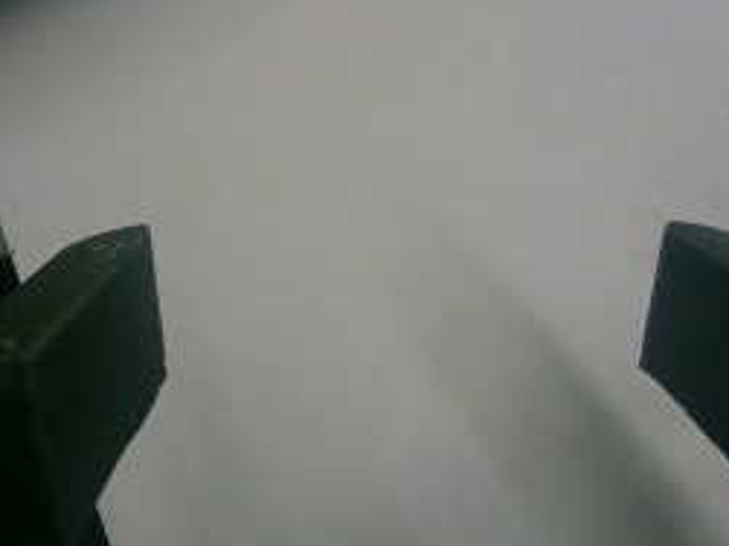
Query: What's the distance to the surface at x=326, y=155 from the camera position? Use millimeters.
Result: 192
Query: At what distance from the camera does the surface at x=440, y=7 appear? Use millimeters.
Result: 206
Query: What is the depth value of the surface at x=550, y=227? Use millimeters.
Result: 158
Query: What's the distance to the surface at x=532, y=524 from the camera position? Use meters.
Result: 0.129
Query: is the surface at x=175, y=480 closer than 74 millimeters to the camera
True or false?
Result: False.
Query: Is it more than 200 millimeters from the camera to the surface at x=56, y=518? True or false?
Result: False.
